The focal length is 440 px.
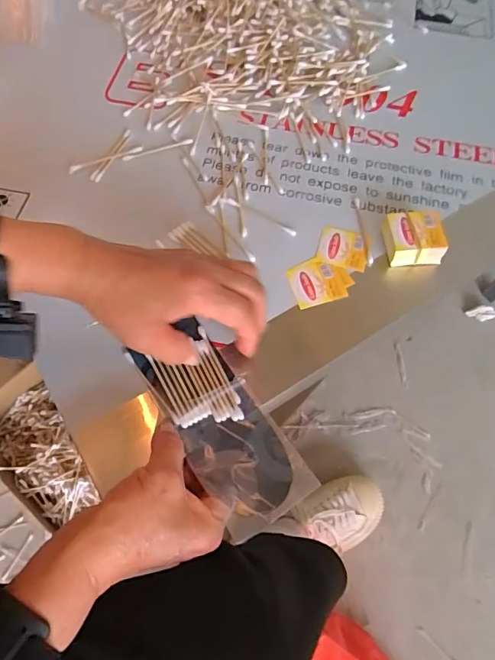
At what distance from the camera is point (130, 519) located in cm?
24.9

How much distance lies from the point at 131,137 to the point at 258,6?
21.7 cm

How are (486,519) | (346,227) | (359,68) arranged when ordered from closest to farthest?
(346,227) → (359,68) → (486,519)

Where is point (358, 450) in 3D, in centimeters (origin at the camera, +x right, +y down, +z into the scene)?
(19.4, 21.0, 77.0)

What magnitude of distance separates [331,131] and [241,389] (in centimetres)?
29.0

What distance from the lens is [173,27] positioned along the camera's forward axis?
1.685 feet

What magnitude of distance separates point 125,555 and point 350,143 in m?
0.412

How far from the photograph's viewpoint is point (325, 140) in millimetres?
447

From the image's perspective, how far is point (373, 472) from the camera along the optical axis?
0.754m

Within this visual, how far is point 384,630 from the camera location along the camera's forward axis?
2.148ft

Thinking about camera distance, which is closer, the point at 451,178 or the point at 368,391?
the point at 451,178

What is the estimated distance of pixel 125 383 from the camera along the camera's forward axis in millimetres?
337

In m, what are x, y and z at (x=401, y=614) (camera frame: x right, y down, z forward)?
(0.232, 0.429, 0.665)

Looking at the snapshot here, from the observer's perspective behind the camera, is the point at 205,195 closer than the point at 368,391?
Yes

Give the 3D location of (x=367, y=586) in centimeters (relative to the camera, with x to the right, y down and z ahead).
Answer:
(18.3, 39.2, 67.5)

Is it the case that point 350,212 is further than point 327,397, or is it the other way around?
point 327,397

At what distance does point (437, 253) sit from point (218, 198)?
199mm

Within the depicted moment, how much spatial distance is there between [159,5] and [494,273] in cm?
73.8

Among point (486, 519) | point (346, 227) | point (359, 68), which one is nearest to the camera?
point (346, 227)

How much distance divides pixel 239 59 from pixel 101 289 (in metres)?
0.353

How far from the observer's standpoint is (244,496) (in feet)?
0.974

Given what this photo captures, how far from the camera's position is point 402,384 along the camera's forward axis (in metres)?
0.827

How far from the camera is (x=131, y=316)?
10.70 inches
